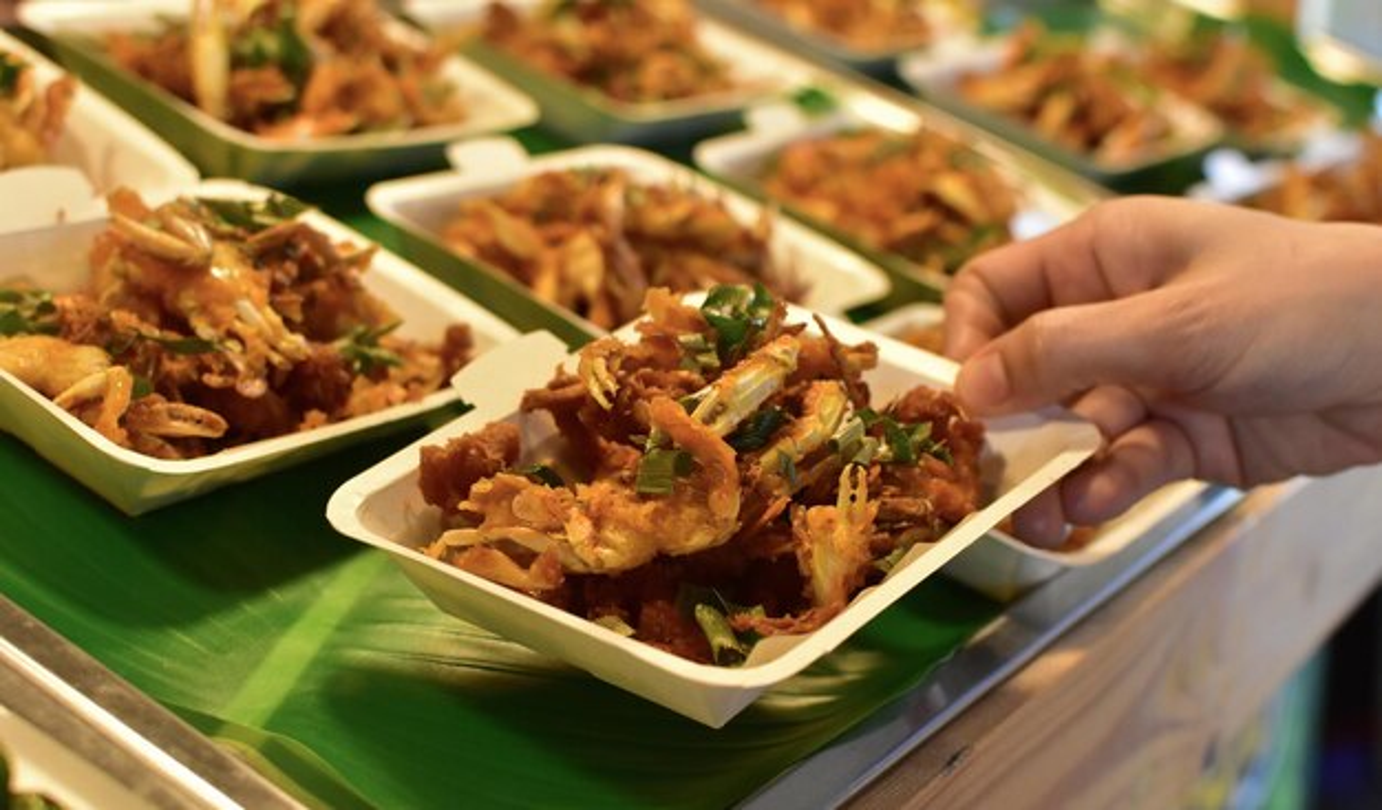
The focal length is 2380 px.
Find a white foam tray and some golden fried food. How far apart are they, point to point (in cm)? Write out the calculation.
White foam tray: at (619, 654), depth ≈ 51.3 cm
Golden fried food: at (707, 480), depth ≈ 53.4 cm
Difference across the image ≈ 4.2 cm
Depth difference = 53.4 - 51.3 = 2.1 cm
Distance = sqrt(difference across the image^2 + depth difference^2) = sqrt(4.2^2 + 2.1^2) = 4.7 cm
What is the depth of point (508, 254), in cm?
75.4
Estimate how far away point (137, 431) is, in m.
0.589
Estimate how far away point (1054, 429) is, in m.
0.623
